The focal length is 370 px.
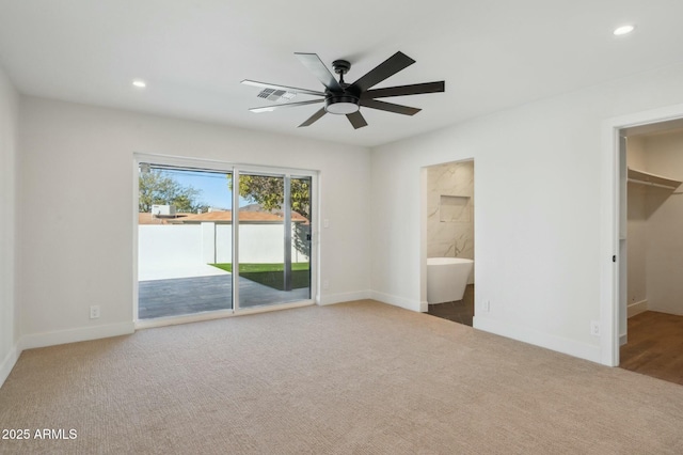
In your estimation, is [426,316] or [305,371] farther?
[426,316]

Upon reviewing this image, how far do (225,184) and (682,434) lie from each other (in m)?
4.78

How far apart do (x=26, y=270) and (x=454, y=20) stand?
14.2 feet

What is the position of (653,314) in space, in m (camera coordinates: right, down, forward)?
(4.14, 1.15, 4.91)

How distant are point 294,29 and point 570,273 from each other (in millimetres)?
3163

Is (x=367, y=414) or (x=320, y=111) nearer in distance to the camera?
(x=367, y=414)

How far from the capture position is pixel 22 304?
11.7 feet

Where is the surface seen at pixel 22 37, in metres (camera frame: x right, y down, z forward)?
(-2.14, -1.27, 2.49)

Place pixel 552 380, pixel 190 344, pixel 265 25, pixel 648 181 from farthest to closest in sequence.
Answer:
1. pixel 648 181
2. pixel 190 344
3. pixel 552 380
4. pixel 265 25

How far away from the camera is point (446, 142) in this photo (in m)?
4.69

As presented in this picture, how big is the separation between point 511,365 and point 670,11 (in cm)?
267

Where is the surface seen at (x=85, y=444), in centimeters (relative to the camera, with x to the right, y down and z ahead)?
(-140, 119, 203)

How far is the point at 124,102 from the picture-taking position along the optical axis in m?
3.80

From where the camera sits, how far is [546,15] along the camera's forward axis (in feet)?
7.26

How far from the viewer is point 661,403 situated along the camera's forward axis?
98.0 inches

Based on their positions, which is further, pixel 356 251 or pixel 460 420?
pixel 356 251

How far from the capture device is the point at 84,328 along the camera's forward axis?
3861 millimetres

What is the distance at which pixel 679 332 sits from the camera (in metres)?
4.09

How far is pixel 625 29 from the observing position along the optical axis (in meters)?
2.35

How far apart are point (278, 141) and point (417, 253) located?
8.15 feet

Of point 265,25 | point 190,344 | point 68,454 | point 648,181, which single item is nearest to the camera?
point 68,454

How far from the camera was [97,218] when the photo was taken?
3.95 meters

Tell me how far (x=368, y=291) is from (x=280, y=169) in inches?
94.2
